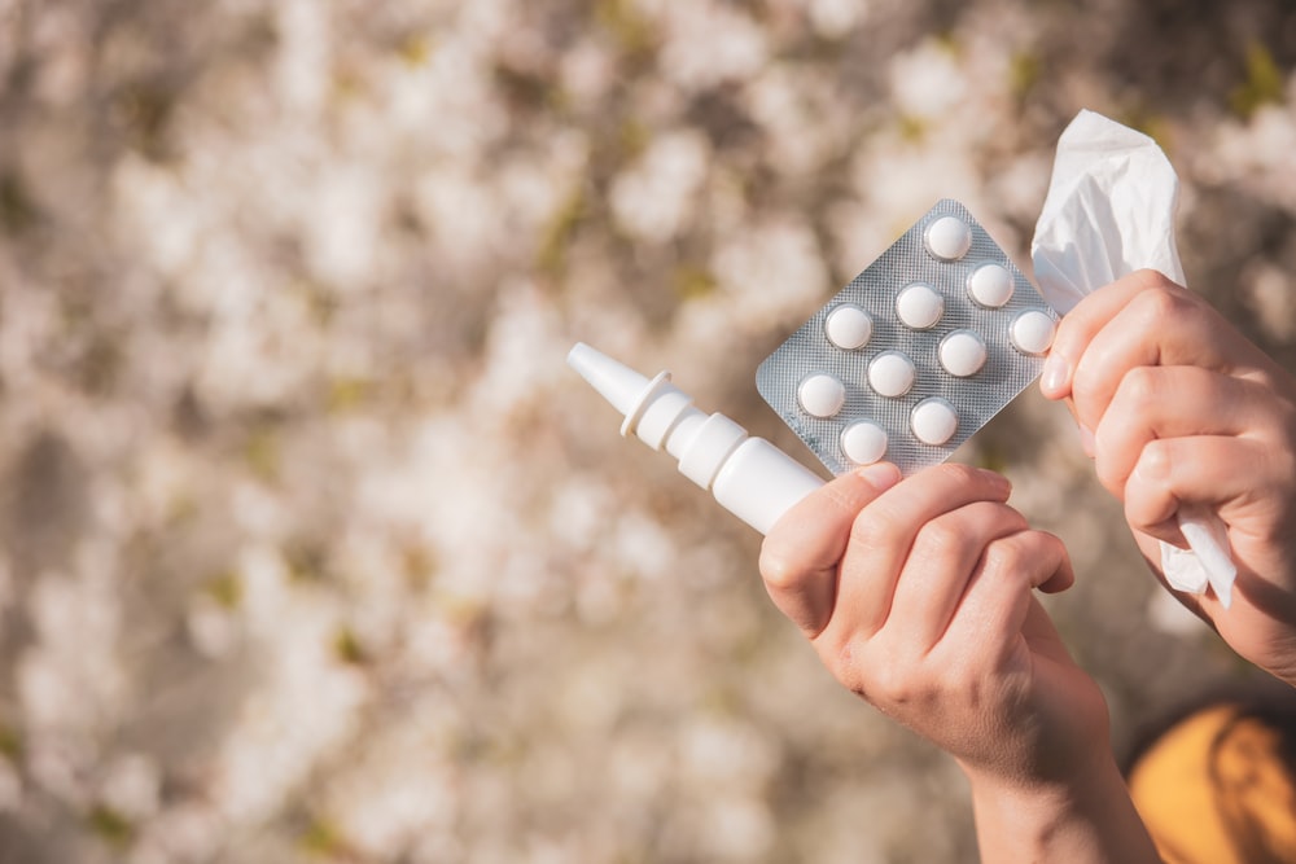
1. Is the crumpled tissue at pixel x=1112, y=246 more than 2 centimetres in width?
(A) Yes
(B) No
A
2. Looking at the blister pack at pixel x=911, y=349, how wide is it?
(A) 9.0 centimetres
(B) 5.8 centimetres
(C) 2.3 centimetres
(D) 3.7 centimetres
B
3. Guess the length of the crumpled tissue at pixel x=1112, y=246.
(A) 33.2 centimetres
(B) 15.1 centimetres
B
